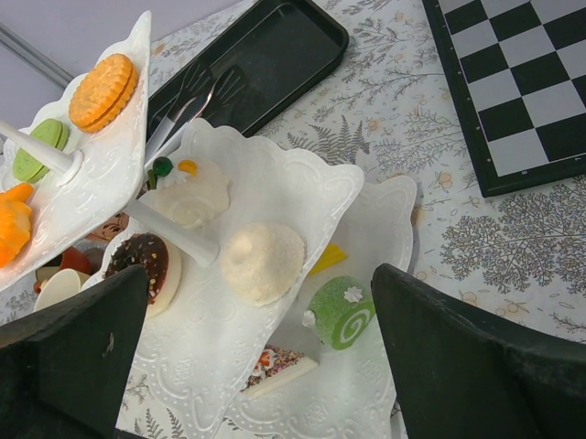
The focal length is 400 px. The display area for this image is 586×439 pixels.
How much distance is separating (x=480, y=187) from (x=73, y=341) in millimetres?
338

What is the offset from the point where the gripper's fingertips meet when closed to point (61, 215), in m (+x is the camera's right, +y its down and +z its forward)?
(-0.103, -0.022, 0.041)

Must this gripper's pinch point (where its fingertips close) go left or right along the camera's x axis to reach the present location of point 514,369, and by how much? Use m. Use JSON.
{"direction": "right", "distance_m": 0.050}

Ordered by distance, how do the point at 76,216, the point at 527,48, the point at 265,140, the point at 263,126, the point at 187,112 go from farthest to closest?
the point at 187,112
the point at 263,126
the point at 527,48
the point at 265,140
the point at 76,216

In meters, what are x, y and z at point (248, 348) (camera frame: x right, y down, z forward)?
(-0.028, 0.082, 0.247)

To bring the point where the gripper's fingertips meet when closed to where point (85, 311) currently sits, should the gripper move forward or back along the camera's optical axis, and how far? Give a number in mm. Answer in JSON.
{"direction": "back", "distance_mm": 56}

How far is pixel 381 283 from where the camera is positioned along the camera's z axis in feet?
0.465

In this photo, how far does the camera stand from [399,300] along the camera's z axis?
0.124m

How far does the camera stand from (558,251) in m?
0.315

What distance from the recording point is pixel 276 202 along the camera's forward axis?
282 millimetres

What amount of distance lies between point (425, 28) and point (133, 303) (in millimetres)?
476

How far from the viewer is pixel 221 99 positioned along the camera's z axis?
0.606 meters

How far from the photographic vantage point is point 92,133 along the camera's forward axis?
0.216m

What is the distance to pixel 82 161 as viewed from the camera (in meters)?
0.206

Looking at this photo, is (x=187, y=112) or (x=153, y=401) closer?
(x=153, y=401)

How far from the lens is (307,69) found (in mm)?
542

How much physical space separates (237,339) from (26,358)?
19.6 centimetres

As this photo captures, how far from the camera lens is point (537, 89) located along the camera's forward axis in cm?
35.8

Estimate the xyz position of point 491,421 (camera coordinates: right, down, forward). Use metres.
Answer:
(0.037, 0.038, 0.076)

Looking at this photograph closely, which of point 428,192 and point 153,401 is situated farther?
point 153,401

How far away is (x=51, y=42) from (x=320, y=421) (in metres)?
0.949

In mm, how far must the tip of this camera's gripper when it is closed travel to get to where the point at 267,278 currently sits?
89

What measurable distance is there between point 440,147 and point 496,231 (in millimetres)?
102

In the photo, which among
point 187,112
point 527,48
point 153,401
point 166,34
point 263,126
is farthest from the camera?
point 166,34

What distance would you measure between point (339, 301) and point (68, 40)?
2.850 ft

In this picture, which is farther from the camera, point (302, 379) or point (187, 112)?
point (187, 112)

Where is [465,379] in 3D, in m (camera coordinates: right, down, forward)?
(0.036, 0.033, 0.085)
